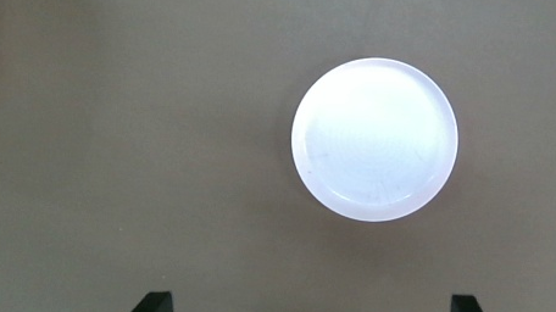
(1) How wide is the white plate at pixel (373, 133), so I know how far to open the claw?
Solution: approx. 18.6 centimeters
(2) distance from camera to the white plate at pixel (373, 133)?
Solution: approx. 53.8 centimeters
